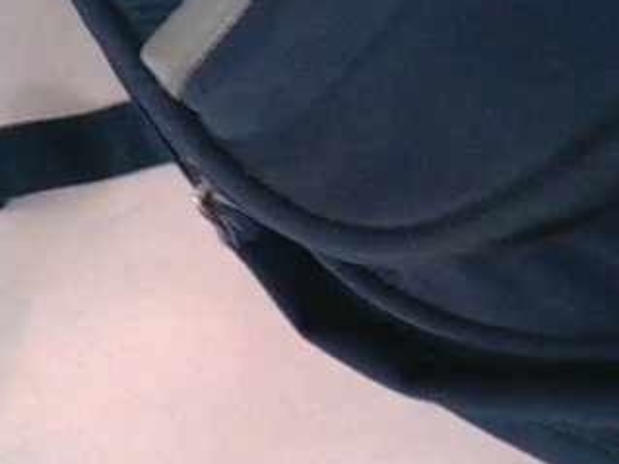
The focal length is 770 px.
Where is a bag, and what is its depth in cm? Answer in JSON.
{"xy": [371, 72], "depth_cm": 11.5}
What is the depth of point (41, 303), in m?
0.30
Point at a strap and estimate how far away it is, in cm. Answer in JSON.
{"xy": [30, 158], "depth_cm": 28.1}
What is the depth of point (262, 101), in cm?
12.4
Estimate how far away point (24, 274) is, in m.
0.30
